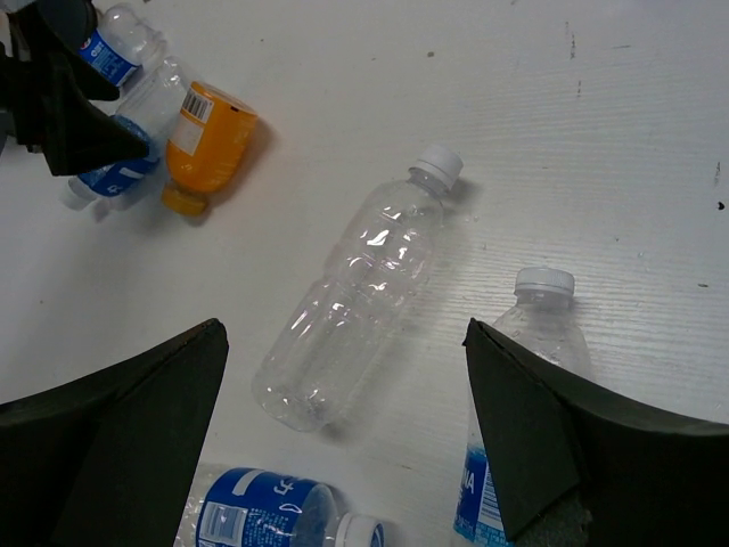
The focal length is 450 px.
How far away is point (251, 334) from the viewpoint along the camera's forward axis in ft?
1.261

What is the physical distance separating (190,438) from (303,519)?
0.186 meters

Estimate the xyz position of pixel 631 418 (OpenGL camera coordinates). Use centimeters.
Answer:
(4.2, -2.2, -6.9)

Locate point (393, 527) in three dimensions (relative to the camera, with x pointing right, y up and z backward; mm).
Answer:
(19, -162, -292)

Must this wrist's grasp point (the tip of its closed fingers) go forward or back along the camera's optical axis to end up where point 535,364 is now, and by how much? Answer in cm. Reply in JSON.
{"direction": "back", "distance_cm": 4.7}

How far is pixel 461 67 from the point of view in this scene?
35.7 cm

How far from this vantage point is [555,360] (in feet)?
0.854

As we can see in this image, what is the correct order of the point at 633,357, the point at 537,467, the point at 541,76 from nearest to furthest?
the point at 537,467 < the point at 633,357 < the point at 541,76

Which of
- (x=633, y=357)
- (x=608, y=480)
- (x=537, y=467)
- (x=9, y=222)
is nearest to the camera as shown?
(x=608, y=480)

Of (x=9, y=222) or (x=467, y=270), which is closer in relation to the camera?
(x=467, y=270)

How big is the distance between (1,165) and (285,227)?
58.9 centimetres

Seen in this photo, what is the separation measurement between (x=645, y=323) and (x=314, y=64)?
36.2cm

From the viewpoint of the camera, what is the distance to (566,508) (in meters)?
0.075

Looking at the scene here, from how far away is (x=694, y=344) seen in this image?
0.801ft

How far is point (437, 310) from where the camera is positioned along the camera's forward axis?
31.6cm

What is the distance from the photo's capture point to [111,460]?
3.26 inches

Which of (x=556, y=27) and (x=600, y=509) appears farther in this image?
(x=556, y=27)

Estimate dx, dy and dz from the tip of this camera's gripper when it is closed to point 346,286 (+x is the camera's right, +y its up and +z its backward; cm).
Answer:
(-0.5, 1.2, -14.3)

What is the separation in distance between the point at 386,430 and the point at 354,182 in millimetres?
199

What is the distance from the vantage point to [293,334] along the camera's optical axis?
0.970 feet

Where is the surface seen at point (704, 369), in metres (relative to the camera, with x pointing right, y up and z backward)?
(0.184, -0.049, -0.239)

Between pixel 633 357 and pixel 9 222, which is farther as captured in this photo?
pixel 9 222

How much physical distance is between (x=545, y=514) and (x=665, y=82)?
31.0 cm

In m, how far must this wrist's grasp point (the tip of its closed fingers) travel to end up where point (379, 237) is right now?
0.154

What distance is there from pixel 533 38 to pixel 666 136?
12.6 centimetres

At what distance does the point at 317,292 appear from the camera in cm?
30.3

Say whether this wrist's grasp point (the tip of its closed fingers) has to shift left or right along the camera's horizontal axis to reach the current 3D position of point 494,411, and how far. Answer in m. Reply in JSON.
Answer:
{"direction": "right", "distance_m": 0.040}
